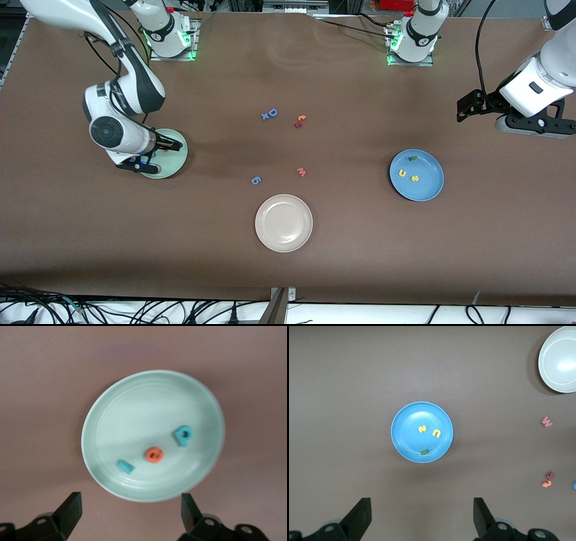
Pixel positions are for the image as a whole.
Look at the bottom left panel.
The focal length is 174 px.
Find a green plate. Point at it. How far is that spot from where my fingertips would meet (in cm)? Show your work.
Where the fingertips would meet: pixel (133, 497), depth: about 16.4 cm
Green plate: pixel (111, 411), depth: about 23.5 cm
Forward = object depth - fingertip depth = 23.5 - 16.4 = 7.1 cm
Right of the fingertips: about -3.3 cm
Down from the fingertips: about -9.1 cm
Straight-line distance = sqrt(forward^2 + right^2 + down^2) = sqrt(7.1^2 + (-3.3)^2 + (-9.1)^2) = 12.0 cm
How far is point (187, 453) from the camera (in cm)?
27.9
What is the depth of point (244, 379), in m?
0.248
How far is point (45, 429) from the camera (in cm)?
23.6
